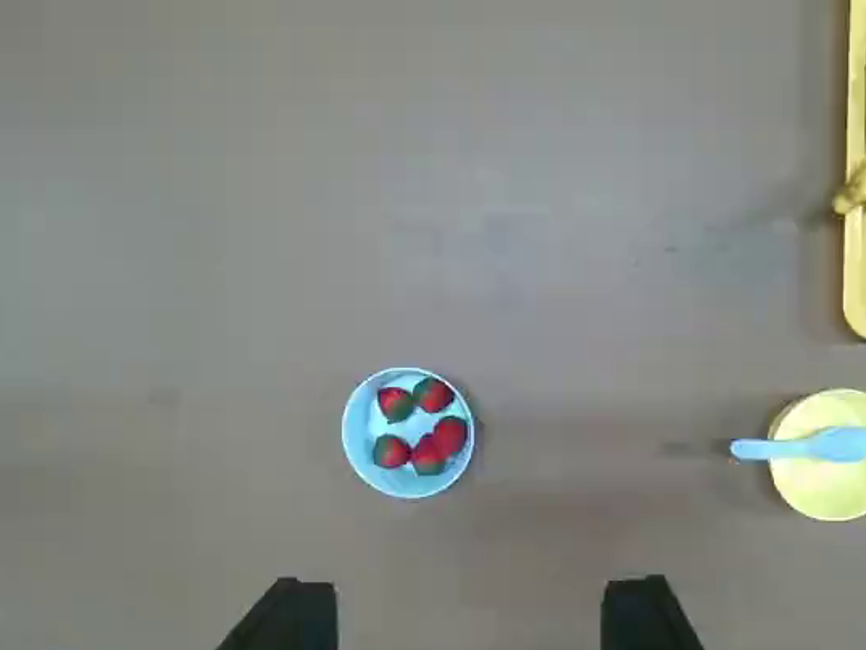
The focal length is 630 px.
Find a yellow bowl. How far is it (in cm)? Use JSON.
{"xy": [823, 491], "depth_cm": 57.0}
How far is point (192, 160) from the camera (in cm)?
57.5
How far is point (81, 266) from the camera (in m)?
0.594
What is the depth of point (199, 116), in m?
0.570
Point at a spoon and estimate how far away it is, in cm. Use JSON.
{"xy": [834, 444], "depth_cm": 55.5}
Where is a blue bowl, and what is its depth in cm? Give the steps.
Position in the image: (365, 423)
Edge pixels: (342, 433), (474, 433)
Span in the image = 474 − 342 = 132 px
True span ≈ 12.0 cm
Distance from the camera = focal length × true span / span in the image = 630 × 12.0 / 132 = 57.3 cm
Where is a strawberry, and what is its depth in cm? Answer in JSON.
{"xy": [433, 394], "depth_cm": 56.5}
